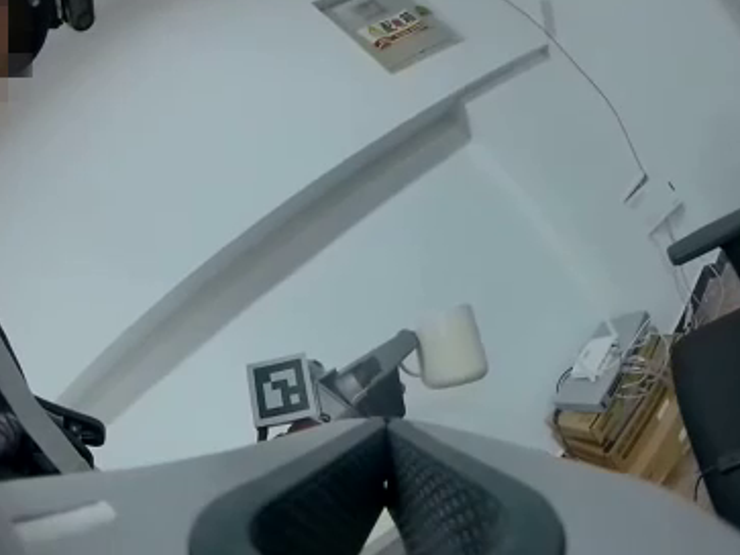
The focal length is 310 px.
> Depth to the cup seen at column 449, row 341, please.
Around 34.9 cm.
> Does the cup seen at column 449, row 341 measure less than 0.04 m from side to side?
nope
